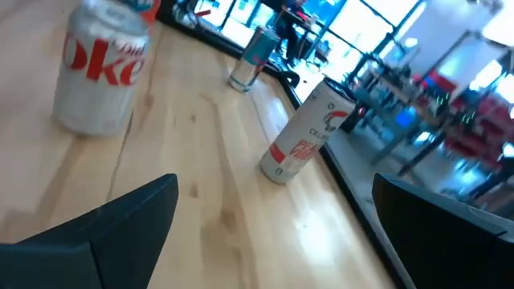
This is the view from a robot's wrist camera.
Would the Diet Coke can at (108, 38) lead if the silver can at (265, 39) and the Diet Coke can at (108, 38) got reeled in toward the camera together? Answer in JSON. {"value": "yes"}
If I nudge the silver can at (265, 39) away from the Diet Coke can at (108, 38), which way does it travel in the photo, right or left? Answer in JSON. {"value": "right"}
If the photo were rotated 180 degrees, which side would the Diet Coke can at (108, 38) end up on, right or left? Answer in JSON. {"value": "right"}
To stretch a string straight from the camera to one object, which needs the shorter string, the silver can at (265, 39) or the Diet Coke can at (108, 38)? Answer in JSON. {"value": "the Diet Coke can"}
